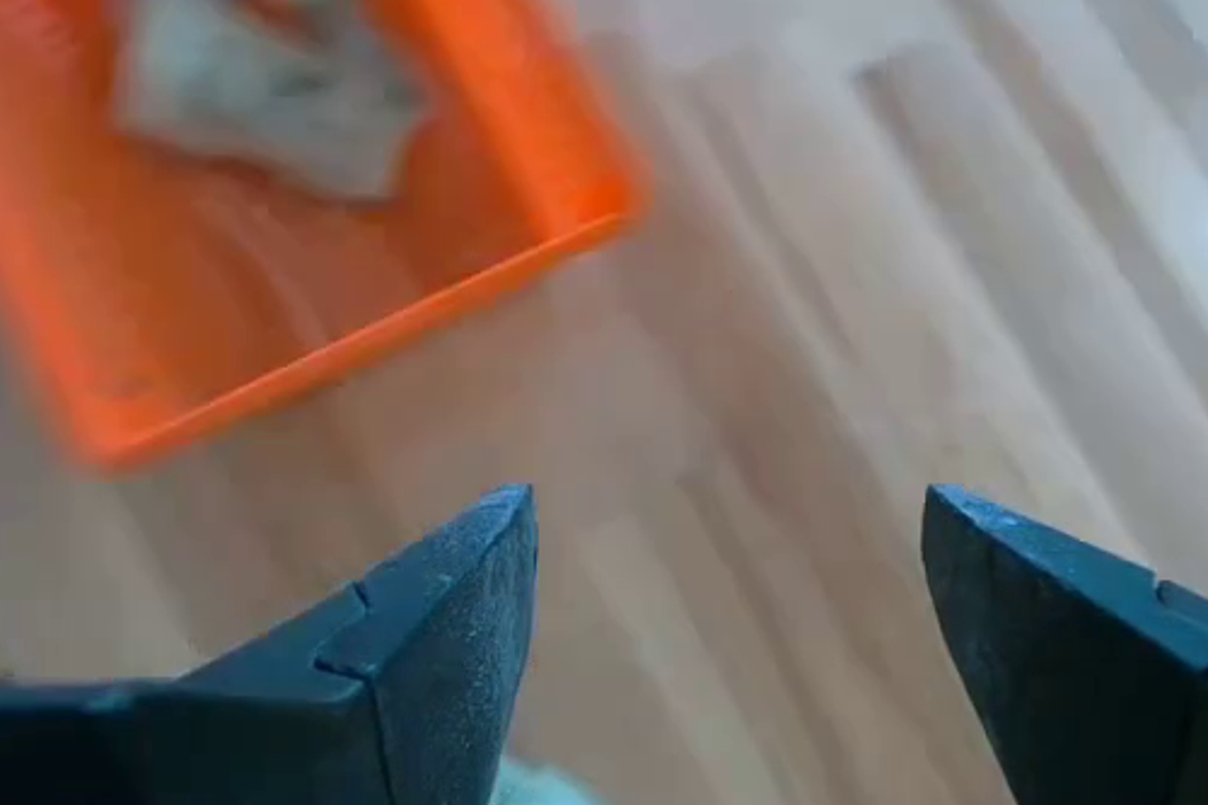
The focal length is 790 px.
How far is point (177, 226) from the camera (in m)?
0.195
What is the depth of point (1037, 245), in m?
0.235
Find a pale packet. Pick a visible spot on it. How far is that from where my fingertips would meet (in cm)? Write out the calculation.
Where the fingertips would meet: pixel (743, 515), depth ≈ 10.9 cm
Pale packet: pixel (266, 64), depth ≈ 18.8 cm
Forward = object depth − fingertip depth = 18.8 − 10.9 = 7.9 cm
Right of the fingertips ≈ -10.7 cm
Down from the fingertips ≈ -9.5 cm
Total distance = √(forward² + right² + down²) = √(7.9² + (-10.7)² + (-9.5)²) = 16.3 cm
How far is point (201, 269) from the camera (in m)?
0.195
